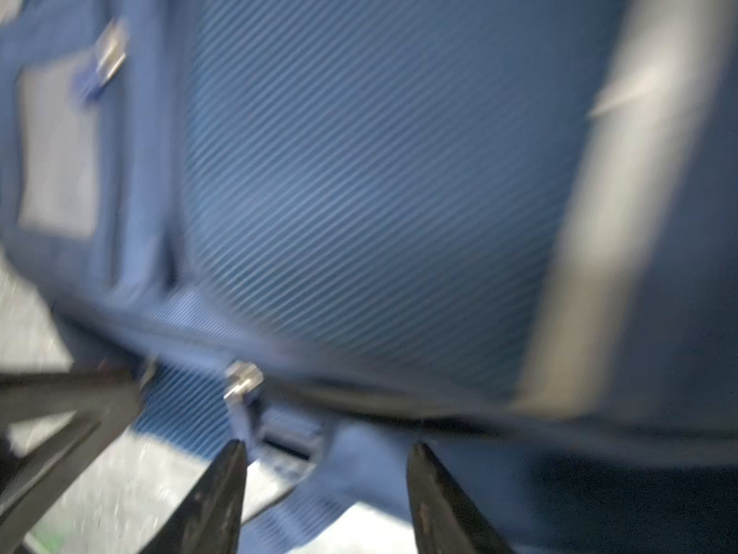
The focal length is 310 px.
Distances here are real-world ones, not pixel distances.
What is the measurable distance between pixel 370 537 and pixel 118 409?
14.4 cm

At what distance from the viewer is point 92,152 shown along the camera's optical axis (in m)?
0.116

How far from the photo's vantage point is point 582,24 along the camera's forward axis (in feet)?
0.224

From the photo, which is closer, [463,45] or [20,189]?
[463,45]

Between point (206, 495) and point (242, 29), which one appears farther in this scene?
point (242, 29)

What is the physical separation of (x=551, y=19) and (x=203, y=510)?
0.117 meters

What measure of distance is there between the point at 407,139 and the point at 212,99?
6.2cm

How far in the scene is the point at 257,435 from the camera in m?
0.127

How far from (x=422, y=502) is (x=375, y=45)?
4.29 inches

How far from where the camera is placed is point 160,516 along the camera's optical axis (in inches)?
8.58

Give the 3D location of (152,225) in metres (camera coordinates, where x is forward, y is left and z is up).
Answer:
(0.102, 0.077, 0.017)

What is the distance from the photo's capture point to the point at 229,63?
0.089 metres

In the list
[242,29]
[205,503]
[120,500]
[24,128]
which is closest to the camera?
[205,503]

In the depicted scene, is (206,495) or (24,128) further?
(24,128)

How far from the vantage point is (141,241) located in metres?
0.103

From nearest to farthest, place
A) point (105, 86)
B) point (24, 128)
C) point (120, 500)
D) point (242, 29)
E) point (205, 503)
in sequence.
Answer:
point (205, 503)
point (242, 29)
point (105, 86)
point (24, 128)
point (120, 500)

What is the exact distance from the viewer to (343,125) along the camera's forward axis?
0.273 feet

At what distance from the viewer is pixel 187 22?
3.61 inches

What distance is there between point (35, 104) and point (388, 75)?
18.3 centimetres

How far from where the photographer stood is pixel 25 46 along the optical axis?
0.135m

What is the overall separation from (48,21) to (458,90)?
0.618 feet

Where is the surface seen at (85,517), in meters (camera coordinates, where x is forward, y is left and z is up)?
(0.246, 0.251, -0.200)

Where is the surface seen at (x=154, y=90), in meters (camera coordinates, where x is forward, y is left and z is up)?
(0.097, 0.072, 0.059)
